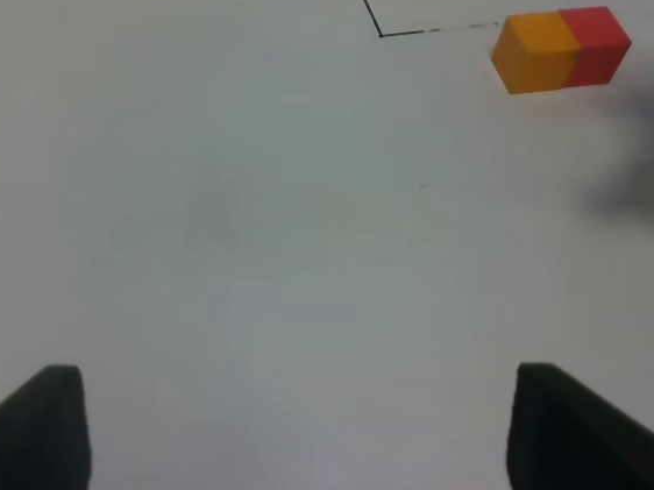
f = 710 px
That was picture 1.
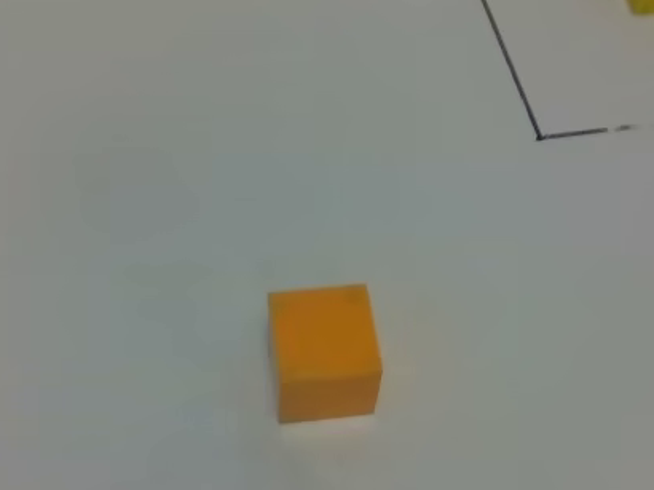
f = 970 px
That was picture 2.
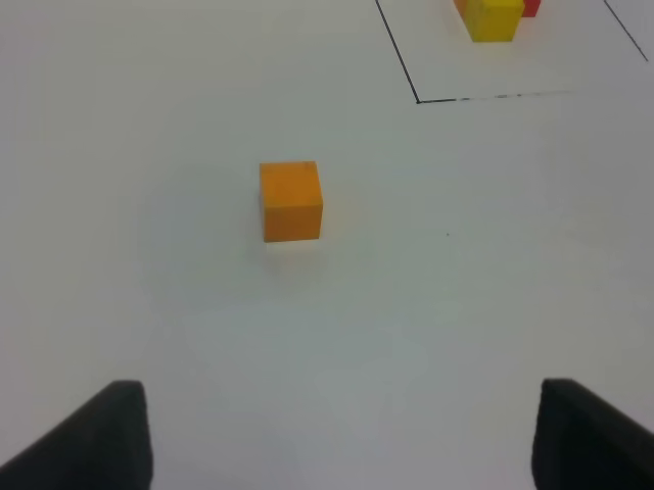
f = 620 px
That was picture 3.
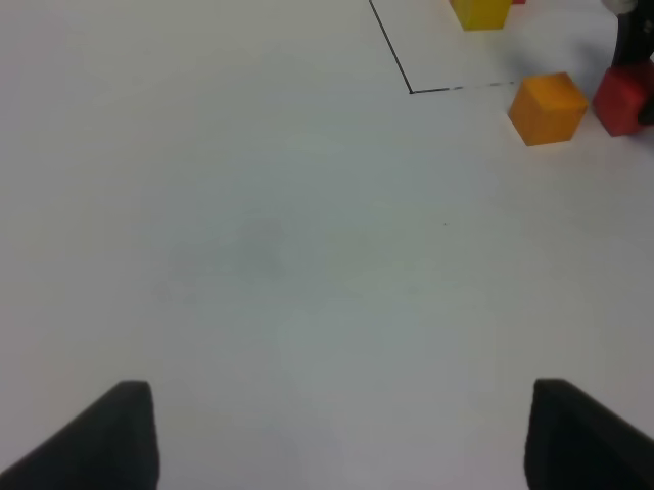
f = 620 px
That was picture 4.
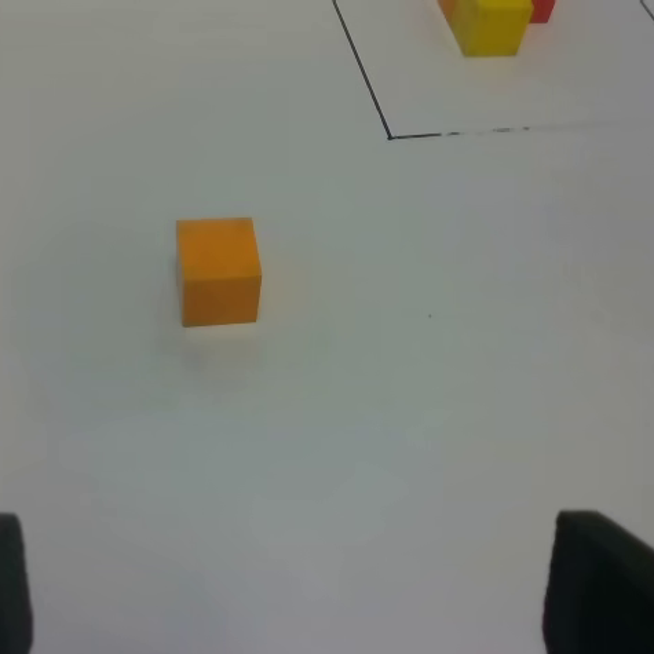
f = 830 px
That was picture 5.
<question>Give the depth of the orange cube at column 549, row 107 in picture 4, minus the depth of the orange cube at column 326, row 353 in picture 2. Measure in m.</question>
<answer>0.122 m.</answer>
